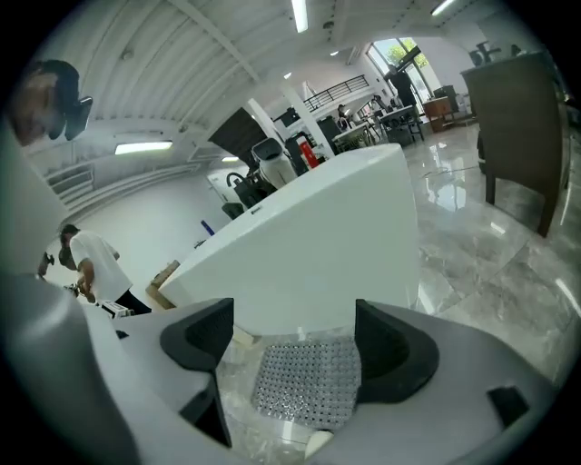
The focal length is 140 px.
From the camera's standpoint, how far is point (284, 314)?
495mm

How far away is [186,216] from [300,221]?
3.962m

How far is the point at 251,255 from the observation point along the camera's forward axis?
37.0 centimetres

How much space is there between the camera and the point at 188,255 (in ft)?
9.056

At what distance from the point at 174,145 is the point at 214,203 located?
2192mm

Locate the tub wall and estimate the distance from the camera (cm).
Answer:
(317, 245), 32.8 cm

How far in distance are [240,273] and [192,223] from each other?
3.716m

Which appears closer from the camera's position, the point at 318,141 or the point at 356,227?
the point at 356,227

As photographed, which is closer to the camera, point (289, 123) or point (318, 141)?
point (318, 141)

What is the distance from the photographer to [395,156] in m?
0.216

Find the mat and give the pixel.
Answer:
(310, 378)

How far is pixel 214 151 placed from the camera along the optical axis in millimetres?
3746

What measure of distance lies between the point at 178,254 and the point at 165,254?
29.4 centimetres

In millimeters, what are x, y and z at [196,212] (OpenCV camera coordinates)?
(-2689, -544, 3419)

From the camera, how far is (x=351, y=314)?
442 millimetres

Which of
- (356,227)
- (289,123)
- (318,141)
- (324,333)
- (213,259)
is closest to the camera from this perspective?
(356,227)

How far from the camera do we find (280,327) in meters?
0.560

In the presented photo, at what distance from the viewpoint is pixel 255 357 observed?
0.579m

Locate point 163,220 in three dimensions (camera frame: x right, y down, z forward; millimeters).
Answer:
(-2949, -276, 2492)
